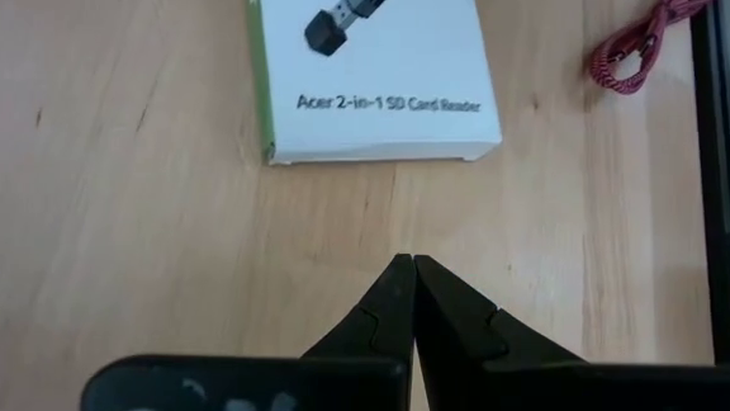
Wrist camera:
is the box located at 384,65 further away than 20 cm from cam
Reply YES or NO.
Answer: NO
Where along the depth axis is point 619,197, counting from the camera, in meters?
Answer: I'd say 0.199 m.
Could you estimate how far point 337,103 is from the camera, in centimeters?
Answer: The depth is 13.1 cm.
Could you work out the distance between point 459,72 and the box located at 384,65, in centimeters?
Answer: They're about 3.4 cm apart.
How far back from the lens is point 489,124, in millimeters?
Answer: About 156 mm.
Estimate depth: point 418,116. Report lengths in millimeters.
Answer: About 142 mm.
